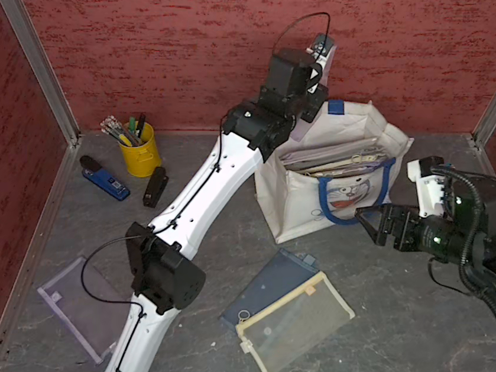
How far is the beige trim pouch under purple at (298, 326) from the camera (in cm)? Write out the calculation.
True size ≈ 22.2 cm
Edge pixels: (252, 355), (343, 298)
Size in pixels = √((343 - 252)² + (355 - 298)²) = 107 px
Focal length ≈ 430 px
Depth = focal length × true size / size in pixels = 430 × 22.2 / 107 = 89.2 cm
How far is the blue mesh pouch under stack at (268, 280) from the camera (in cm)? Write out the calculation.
True size ≈ 22.7 cm
Edge pixels: (224, 307), (311, 254)
Size in pixels = √((311 - 224)² + (307 - 254)²) = 102 px
Depth = focal length × true size / size in pixels = 430 × 22.7 / 102 = 95.7 cm
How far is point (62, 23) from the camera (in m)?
1.00
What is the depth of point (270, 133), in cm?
61.0
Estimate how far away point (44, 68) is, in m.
1.07
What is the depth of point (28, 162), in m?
1.05
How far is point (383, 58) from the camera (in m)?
1.06
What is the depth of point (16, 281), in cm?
99.6
